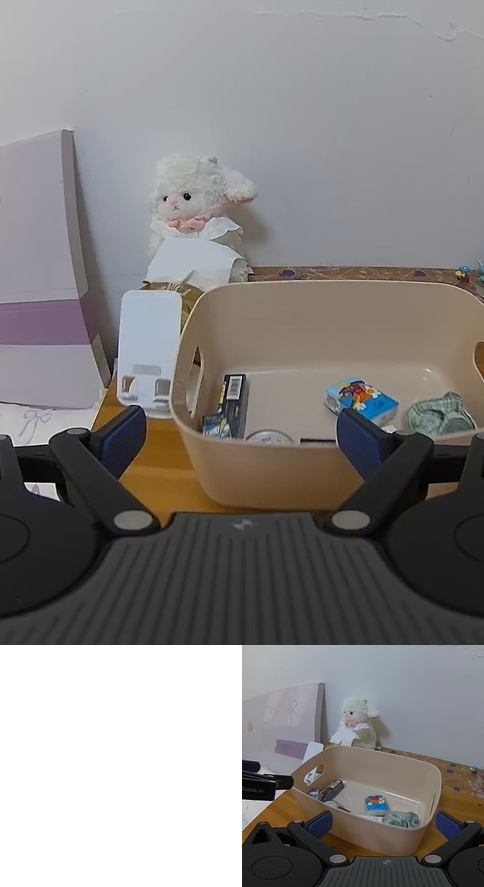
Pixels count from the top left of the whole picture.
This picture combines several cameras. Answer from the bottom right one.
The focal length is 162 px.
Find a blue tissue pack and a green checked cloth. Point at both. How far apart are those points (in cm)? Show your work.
Blue tissue pack: pixel (375, 804), depth ≈ 37.1 cm
Green checked cloth: pixel (402, 818), depth ≈ 31.1 cm
Difference in the image plane ≈ 5.9 cm
Depth difference = 37.1 - 31.1 = 6.0 cm
Straight-line distance = √(difference in the image plane² + depth difference²) = √(5.9² + 6.0²) = 8.4 cm
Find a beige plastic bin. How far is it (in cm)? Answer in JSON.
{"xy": [387, 836], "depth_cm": 23.4}
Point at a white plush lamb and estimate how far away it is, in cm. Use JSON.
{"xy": [358, 723], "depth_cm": 57.3}
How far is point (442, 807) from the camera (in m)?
0.417
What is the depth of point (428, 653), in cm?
44.1
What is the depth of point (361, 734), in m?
0.544
